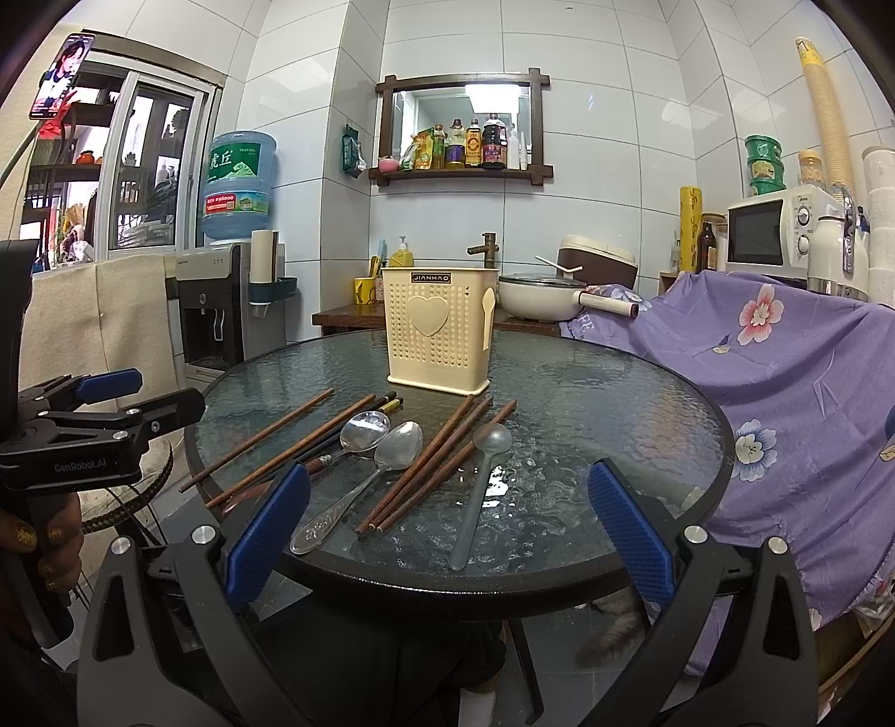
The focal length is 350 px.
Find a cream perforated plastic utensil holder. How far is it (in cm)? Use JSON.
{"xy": [439, 316], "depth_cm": 41.8}
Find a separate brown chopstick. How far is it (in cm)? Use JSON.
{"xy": [268, 430], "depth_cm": 30.8}
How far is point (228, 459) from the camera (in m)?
0.25
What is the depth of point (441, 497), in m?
0.24
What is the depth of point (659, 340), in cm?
76.6
